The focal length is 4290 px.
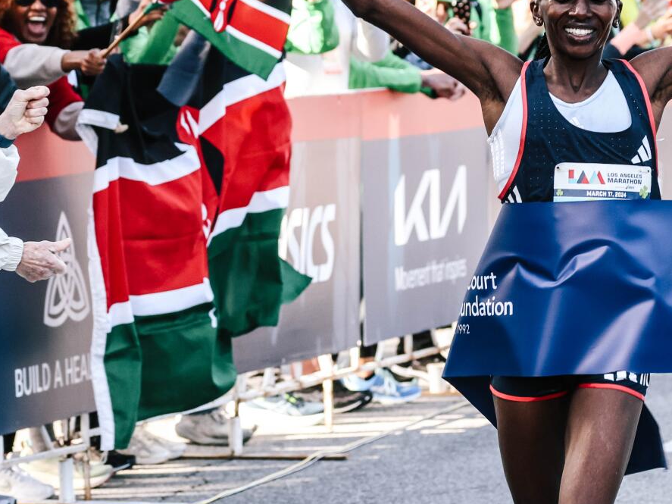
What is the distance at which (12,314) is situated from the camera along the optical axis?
17504mm

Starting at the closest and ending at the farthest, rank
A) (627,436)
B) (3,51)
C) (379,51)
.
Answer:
(627,436) → (3,51) → (379,51)

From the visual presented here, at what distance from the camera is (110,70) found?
703 inches

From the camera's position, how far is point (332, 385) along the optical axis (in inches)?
927

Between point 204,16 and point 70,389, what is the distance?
169 cm

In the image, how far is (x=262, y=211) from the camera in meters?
19.5

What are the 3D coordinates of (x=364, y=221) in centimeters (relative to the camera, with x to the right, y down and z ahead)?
(15, -16, 2230)

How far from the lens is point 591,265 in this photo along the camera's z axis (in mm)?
10404

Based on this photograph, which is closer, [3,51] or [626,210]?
[626,210]

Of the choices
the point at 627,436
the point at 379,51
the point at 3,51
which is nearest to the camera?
the point at 627,436

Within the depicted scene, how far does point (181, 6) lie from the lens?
1801 cm

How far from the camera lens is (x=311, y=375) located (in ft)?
73.0

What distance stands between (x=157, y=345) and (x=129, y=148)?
2.92 feet

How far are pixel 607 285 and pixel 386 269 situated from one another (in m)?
12.4

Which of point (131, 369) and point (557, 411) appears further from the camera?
point (131, 369)

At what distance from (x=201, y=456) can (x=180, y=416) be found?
750 mm

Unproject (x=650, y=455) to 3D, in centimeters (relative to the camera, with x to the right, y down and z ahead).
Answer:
(79, 51, 1084)

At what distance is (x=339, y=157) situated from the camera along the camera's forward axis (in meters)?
21.7

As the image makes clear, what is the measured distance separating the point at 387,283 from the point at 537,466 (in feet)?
41.2

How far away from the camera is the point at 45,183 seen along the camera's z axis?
17758 mm

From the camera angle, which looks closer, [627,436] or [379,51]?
[627,436]

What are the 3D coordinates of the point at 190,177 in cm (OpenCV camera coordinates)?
(-62, -32, 1843)

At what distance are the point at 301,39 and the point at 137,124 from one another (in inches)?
146
